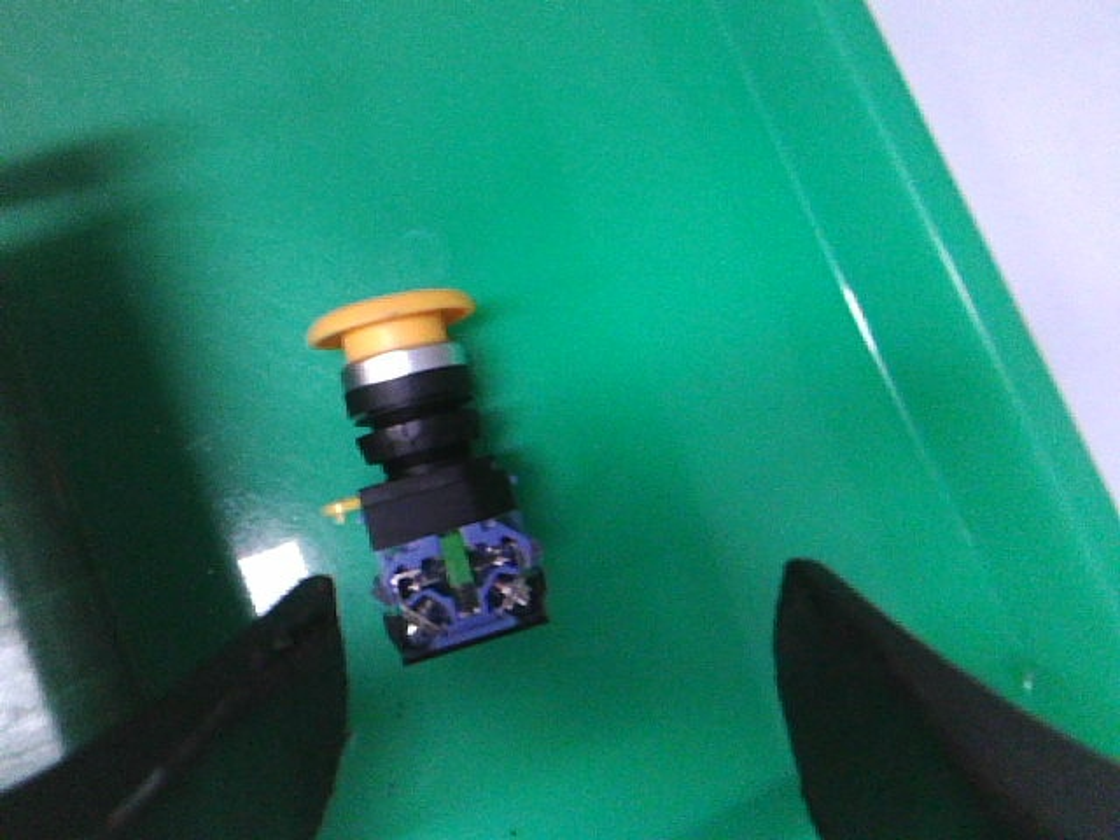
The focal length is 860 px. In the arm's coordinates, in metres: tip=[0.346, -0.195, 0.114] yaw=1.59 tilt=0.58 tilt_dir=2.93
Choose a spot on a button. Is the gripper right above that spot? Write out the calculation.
Button: pixel (429, 508)
Going straight down, the gripper lands at: (524, 613)
Gap right in the image: about -0.021 m
Gap up in the image: about 0.023 m
Image right, in the arm's axes = (cos(yaw), sin(yaw)) = (cos(1.59), sin(1.59)) = (-0.019, 1.000)
Image up, in the arm's axes = (-sin(yaw), cos(yaw)) = (-1.000, -0.019)
Move = gap right * image right + gap up * image up = -0.021 * (-0.019, 1.000) + 0.023 * (-1.000, -0.019) = (-0.023, -0.021) m
Target = tip + move = (0.346, -0.195) + (-0.023, -0.021) = (0.323, -0.216) m
Length of the move = sqrt((-0.023)^2 + (-0.021)^2) = 0.031 m
Lined up (within 0.02 m)? 0.031 >= 0.02, so no
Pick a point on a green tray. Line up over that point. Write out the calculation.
Green tray: pixel (700, 263)
Going straight down, the gripper lands at: (524, 613)
Gap right in the image: about 0.055 m
Gap up in the image: about 0.095 m
Image right, in the arm's axes = (cos(yaw), sin(yaw)) = (cos(1.59), sin(1.59)) = (-0.019, 1.000)
Image up, in the arm's axes = (-sin(yaw), cos(yaw)) = (-1.000, -0.019)
Move = gap right * image right + gap up * image up = 0.055 * (-0.019, 1.000) + 0.095 * (-1.000, -0.019) = (-0.096, 0.053) m
Target = tip + move = (0.346, -0.195) + (-0.096, 0.053) = (0.250, -0.142) m
Length of the move = sqrt((-0.096)^2 + 0.053^2) = 0.110 m
Lined up before the move (within 0.02 m)? 0.110 >= 0.02, so no
